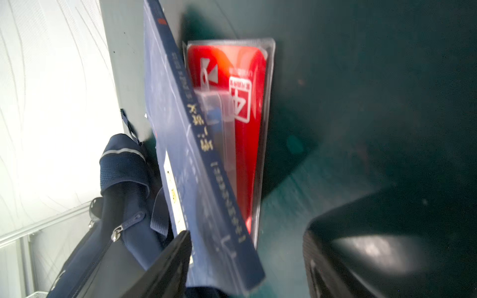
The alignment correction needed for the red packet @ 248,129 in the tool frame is 4 mm right and 49 mm up.
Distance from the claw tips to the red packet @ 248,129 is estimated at 60 mm.
